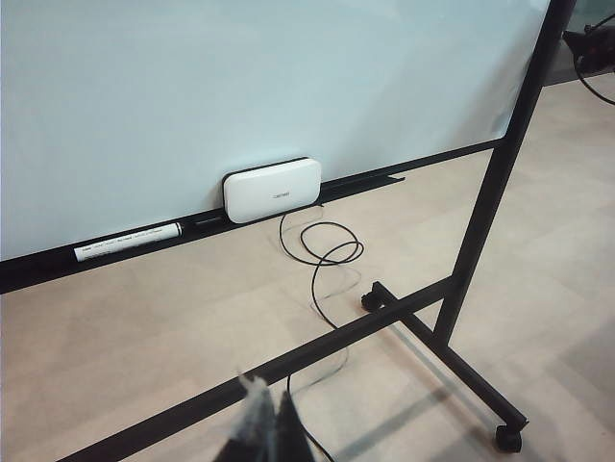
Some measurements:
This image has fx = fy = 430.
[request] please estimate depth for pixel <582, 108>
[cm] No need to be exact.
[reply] 309 centimetres
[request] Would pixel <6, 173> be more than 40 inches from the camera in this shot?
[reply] nope
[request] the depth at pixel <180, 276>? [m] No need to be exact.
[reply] 1.44 metres
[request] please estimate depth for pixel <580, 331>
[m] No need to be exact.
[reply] 1.34 metres
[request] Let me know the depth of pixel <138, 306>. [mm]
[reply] 1324 millimetres
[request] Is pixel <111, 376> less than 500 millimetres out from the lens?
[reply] nope
